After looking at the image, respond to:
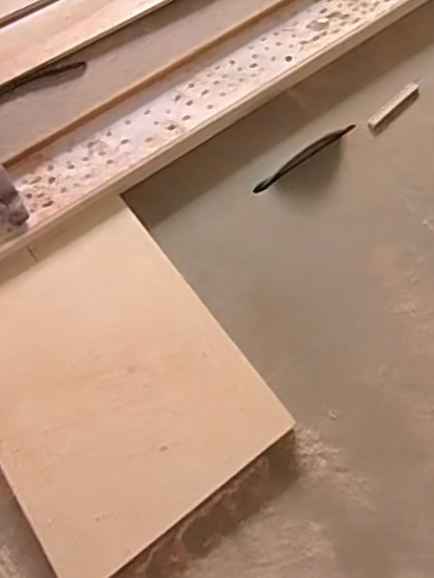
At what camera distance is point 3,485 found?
2.032ft

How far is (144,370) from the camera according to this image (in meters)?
0.656

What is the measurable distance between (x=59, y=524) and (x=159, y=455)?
106mm

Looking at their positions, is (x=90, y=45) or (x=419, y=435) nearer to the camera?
(x=419, y=435)

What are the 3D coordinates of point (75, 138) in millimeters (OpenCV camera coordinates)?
(-173, -184, 743)

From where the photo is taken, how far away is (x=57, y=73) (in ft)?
2.593

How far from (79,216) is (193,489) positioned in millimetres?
304

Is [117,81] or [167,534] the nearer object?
[167,534]

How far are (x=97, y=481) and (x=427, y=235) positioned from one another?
43.3 cm

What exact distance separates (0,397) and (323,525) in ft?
1.058

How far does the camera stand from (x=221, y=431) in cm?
64.9

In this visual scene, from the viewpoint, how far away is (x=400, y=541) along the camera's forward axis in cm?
63.2

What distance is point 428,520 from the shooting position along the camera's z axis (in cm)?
63.9

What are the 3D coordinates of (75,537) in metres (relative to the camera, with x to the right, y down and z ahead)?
(-0.128, 0.214, 0.604)

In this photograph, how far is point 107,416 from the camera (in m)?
0.640

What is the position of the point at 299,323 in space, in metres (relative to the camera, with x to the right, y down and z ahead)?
(0.084, 0.031, 0.697)

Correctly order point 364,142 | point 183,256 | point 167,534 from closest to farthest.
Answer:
point 167,534, point 183,256, point 364,142

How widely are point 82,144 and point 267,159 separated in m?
0.225

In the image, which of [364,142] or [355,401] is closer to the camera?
[355,401]

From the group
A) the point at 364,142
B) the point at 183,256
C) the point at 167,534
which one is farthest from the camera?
the point at 364,142

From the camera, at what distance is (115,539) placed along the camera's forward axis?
24.00 inches

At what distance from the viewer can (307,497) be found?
641 mm

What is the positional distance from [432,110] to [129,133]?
14.75 inches
